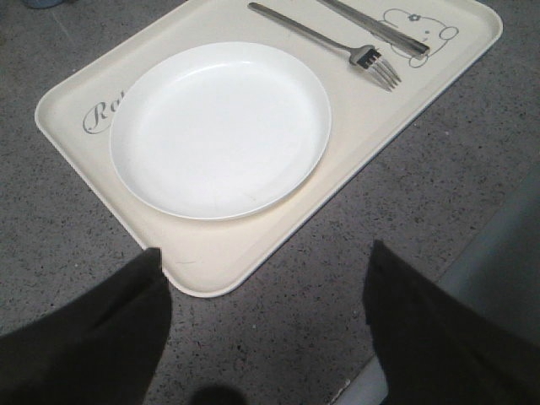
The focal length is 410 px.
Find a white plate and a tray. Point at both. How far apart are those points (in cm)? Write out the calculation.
White plate: at (220, 130), depth ≈ 36.4 cm
Tray: at (211, 256), depth ≈ 30.5 cm
Difference in the image plane ≈ 10.1 cm
Depth difference = 36.4 - 30.5 = 5.9 cm
Straight-line distance = √(difference in the image plane² + depth difference²) = √(10.1² + 5.9²) = 11.7 cm
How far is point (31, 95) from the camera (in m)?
0.41
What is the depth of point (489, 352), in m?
0.07
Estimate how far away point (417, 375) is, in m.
0.09
